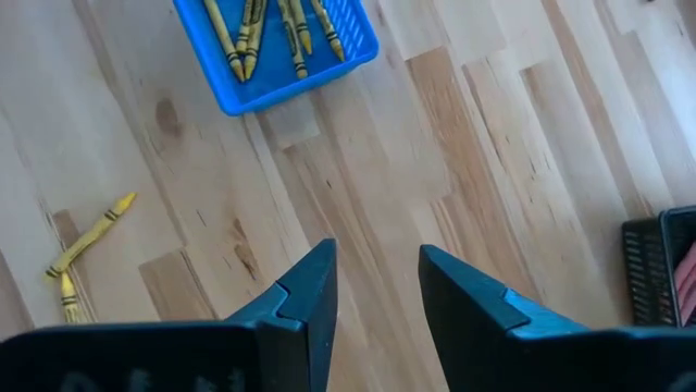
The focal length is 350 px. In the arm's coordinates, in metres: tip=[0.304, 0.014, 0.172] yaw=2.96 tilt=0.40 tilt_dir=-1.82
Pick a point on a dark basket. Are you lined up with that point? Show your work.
Dark basket: at (658, 237)
Going straight down, the gripper lands at: (360, 227)
Error right in the image ≈ 0.221 m
Error up in the image ≈ -0.005 m
Image right, in the arm's axes = (cos(yaw), sin(yaw)) = (cos(2.96), sin(2.96)) = (-0.984, 0.181)
Image up, in the arm's axes = (-sin(yaw), cos(yaw)) = (-0.181, -0.984)
Move = error right * image right + error up * image up = 0.221 * (-0.984, 0.181) + (-0.005) * (-0.181, -0.984) = (-0.217, 0.045) m
Target = tip + move = (0.304, 0.014) + (-0.217, 0.045) = (0.087, 0.059) m
Length of the move = sqrt((-0.217)^2 + 0.045^2) = 0.222 m
Lined up (within 0.02 m)? 0.222 >= 0.02, so no
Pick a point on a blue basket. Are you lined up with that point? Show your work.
Blue basket: at (274, 72)
Going straight down, the gripper lands at: (360, 227)
Error right in the image ≈ -0.071 m
Error up in the image ≈ 0.125 m
Image right, in the arm's axes = (cos(yaw), sin(yaw)) = (cos(2.96), sin(2.96)) = (-0.984, 0.181)
Image up, in the arm's axes = (-sin(yaw), cos(yaw)) = (-0.181, -0.984)
Move = error right * image right + error up * image up = -0.071 * (-0.984, 0.181) + 0.125 * (-0.181, -0.984) = (0.047, -0.136) m
Target = tip + move = (0.304, 0.014) + (0.047, -0.136) = (0.351, -0.122) m
Length of the move = sqrt(0.047^2 + (-0.136)^2) = 0.144 m
Lined up (within 0.02 m)? 0.144 >= 0.02, so no
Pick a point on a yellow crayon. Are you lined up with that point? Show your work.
Yellow crayon: at (102, 224)
Going straight down, the gripper lands at: (360, 227)
Error right in the image ≈ -0.204 m
Error up in the image ≈ 0.002 m
Image right, in the arm's axes = (cos(yaw), sin(yaw)) = (cos(2.96), sin(2.96)) = (-0.984, 0.181)
Image up, in the arm's axes = (-sin(yaw), cos(yaw)) = (-0.181, -0.984)
Move = error right * image right + error up * image up = -0.204 * (-0.984, 0.181) + 0.002 * (-0.181, -0.984) = (0.200, -0.039) m
Target = tip + move = (0.304, 0.014) + (0.200, -0.039) = (0.504, -0.025) m
Length of the move = sqrt(0.200^2 + (-0.039)^2) = 0.204 m
Lined up (within 0.02 m)? 0.204 >= 0.02, so no
